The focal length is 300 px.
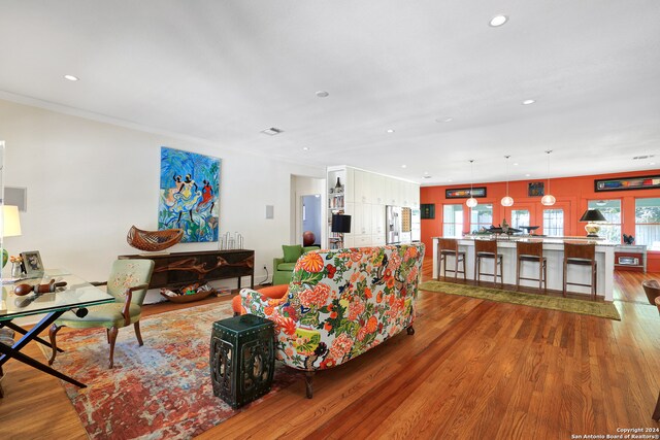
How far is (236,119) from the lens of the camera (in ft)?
13.8

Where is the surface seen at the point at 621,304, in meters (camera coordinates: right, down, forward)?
(4.64, 1.35, 4.72)

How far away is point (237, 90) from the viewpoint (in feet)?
10.7

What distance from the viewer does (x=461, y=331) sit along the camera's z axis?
352 cm

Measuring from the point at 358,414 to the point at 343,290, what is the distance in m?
0.81

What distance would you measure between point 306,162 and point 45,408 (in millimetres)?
5868

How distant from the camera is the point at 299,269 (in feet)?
6.93

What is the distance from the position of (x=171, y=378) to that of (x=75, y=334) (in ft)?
6.04

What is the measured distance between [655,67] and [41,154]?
663 centimetres

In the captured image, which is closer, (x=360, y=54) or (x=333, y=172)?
(x=360, y=54)

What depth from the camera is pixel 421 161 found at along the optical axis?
6.94 meters

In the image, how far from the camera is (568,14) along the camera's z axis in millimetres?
2018

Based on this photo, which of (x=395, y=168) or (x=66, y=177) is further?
(x=395, y=168)

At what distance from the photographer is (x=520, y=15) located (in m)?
2.04

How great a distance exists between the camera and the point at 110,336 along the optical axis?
2.58 meters

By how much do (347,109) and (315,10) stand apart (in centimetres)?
182

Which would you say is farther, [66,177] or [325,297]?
[66,177]

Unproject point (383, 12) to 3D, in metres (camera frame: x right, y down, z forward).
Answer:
(0.36, -1.41, 2.02)

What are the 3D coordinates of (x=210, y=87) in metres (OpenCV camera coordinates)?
(-1.28, -1.44, 3.20)

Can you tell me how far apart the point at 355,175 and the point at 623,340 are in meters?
5.74

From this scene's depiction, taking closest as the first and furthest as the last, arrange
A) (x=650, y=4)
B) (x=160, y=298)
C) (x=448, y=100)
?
(x=650, y=4)
(x=448, y=100)
(x=160, y=298)

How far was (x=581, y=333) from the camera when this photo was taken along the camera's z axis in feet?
11.4

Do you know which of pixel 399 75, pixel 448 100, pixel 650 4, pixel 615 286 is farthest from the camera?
pixel 615 286
